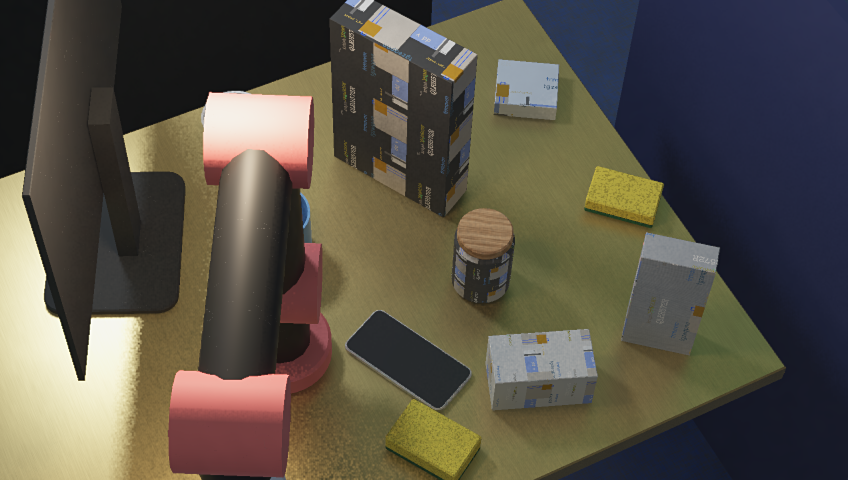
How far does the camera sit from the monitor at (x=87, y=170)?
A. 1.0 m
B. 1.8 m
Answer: B
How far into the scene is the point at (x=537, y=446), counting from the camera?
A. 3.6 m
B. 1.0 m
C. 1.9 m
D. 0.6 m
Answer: C
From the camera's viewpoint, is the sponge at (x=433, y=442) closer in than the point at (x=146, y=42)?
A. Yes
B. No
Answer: A
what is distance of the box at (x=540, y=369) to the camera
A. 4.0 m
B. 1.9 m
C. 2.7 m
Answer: B
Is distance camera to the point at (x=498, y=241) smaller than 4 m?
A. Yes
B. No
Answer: A
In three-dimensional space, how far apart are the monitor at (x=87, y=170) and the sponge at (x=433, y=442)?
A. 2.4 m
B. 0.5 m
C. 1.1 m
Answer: B
